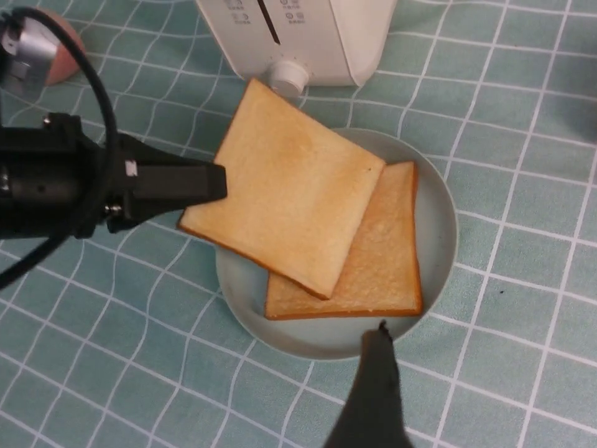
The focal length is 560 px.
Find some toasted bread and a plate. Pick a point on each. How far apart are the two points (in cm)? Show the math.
Toasted bread: at (301, 173), depth ≈ 43.3 cm
Plate: at (323, 340), depth ≈ 41.6 cm
Gap across the image ≈ 12.6 cm
Depth gap = 43.3 - 41.6 = 1.7 cm
Distance = √(gap across the image² + depth gap²) = √(12.6² + 1.7²) = 12.7 cm
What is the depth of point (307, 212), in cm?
42.4
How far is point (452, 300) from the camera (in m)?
0.401
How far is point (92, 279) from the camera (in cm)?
50.1
